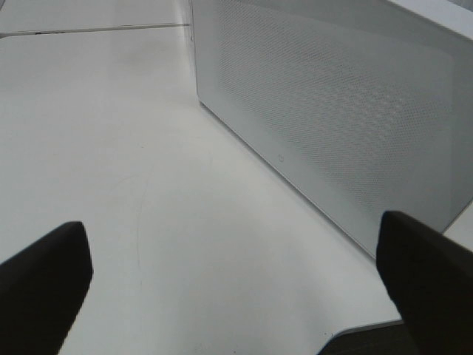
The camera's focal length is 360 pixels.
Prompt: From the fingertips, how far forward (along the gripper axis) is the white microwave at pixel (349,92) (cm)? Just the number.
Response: 18.3

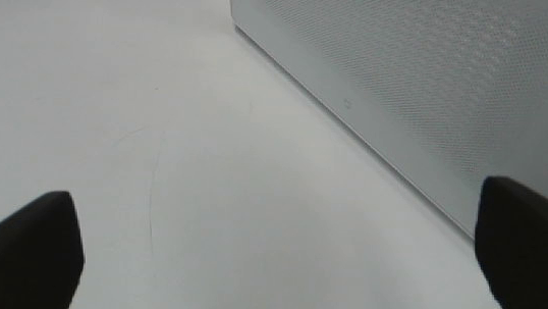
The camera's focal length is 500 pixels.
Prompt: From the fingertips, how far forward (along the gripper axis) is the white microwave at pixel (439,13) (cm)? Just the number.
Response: 18.4

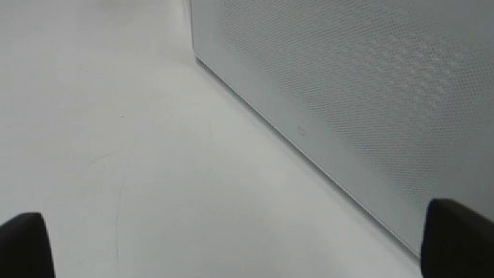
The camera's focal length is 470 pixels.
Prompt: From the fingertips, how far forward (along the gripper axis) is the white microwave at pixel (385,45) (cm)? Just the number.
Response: 18.5

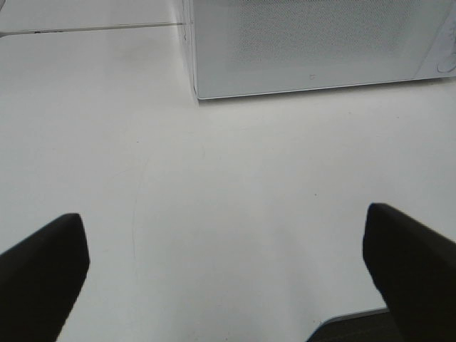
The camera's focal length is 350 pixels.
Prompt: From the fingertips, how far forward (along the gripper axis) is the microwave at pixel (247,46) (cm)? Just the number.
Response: 38.5

